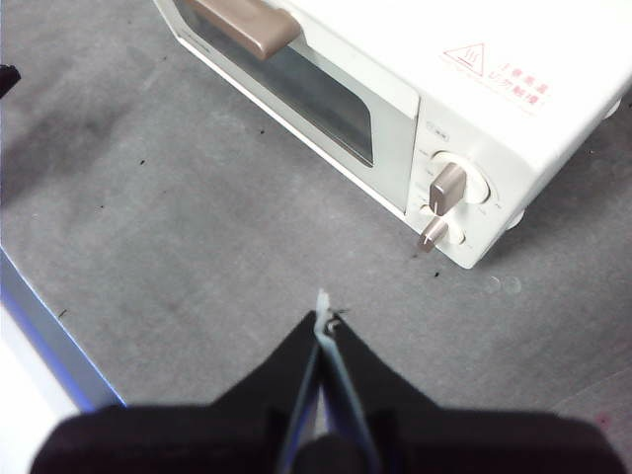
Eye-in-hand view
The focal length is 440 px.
Input: From the camera, how far is the spot at <346, 243>?
1: 393 millimeters
2: 741 millimeters
Output: 1: 393 millimeters
Input: How far into the scene is the oven at <395, 80>, counting from the camera?
1: 816 millimeters
2: 212 millimeters
3: 1600 millimeters
4: 416 millimeters
Output: 2: 212 millimeters
Input: Tell me which of the spot at <547, 204> and the spot at <82, 182> is more distant from the lens.
1: the spot at <82, 182>
2: the spot at <547, 204>
Output: 1: the spot at <82, 182>
